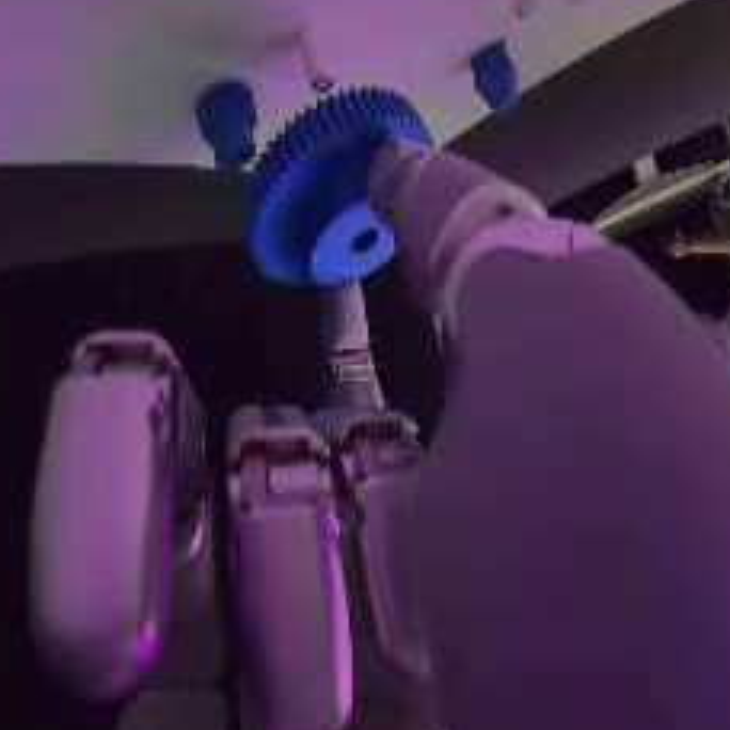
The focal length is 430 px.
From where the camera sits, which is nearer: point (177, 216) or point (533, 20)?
point (533, 20)

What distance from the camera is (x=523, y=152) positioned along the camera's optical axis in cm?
33.0

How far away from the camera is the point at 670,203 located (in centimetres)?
121.6

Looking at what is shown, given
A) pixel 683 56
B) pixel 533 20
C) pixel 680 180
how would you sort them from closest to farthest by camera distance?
pixel 533 20
pixel 683 56
pixel 680 180

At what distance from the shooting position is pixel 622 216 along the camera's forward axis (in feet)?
4.420

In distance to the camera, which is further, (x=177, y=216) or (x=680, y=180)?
(x=680, y=180)

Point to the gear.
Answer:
(340, 193)

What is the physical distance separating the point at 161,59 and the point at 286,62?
0.046 metres

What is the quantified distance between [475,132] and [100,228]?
0.751ft

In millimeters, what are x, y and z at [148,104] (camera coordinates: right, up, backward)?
(-79, 72, -135)

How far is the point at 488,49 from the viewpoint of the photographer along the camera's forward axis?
0.173 meters

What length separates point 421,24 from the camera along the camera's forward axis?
149mm

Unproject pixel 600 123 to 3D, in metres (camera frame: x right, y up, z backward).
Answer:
(0.196, 0.171, -0.311)

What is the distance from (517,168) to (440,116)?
0.553ft

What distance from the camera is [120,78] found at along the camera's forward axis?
11.8 centimetres

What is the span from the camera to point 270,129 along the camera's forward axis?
18.3cm

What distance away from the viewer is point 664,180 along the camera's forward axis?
1180 mm

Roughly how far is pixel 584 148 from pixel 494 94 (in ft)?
0.842
